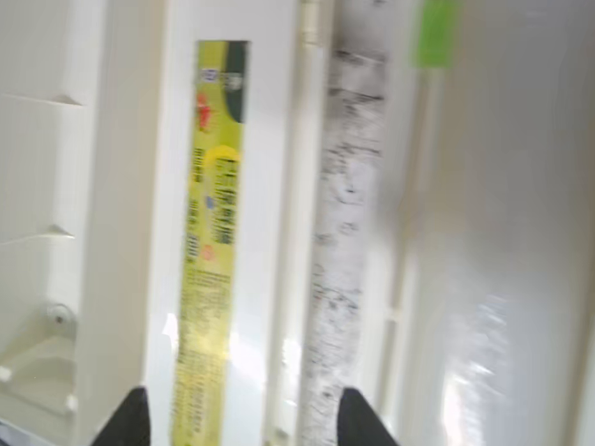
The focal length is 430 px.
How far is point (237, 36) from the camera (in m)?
0.220
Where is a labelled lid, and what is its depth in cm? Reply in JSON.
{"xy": [226, 173], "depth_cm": 22.2}
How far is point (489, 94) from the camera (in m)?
0.144
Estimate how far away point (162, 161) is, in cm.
23.7
